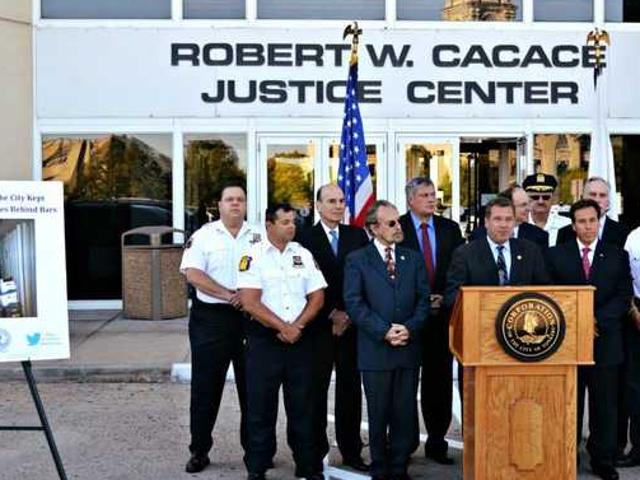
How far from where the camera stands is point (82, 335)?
11.8 metres

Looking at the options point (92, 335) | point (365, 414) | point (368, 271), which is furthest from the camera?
point (92, 335)

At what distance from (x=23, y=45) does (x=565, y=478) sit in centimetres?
1047

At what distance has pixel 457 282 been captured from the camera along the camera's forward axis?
19.6 feet

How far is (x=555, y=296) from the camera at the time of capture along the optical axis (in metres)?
5.38

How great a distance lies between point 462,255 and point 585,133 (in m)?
8.21

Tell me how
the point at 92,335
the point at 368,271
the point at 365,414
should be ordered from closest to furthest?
the point at 368,271, the point at 365,414, the point at 92,335

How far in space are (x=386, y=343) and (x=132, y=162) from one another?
849cm

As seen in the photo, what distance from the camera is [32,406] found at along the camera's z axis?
8.46 m

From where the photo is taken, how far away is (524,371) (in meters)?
5.35

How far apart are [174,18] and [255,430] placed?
8.72 metres

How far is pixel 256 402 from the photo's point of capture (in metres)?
6.15

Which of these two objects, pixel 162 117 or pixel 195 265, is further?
pixel 162 117

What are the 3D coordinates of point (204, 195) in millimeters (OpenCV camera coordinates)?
(-1635, -631, 13859)

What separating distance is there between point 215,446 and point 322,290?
66.8 inches

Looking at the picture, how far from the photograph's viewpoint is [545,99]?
13513 millimetres

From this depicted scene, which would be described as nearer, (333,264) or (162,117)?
(333,264)

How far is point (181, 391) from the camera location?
359 inches

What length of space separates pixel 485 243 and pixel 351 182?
2809mm

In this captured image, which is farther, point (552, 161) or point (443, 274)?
point (552, 161)

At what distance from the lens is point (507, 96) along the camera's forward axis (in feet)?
44.3

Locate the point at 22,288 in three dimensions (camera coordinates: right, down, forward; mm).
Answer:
(-1701, 276, 5672)

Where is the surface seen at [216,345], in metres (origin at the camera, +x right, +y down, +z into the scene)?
(-0.67, 0.69, 6.43)
